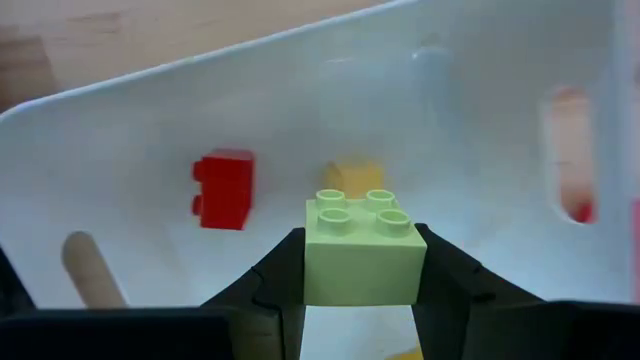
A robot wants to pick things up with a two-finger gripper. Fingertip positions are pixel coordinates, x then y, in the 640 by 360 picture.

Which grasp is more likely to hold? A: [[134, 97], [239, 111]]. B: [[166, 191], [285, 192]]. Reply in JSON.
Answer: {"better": "B", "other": "misses"}

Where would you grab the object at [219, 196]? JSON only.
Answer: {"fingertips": [[178, 176], [276, 188]]}

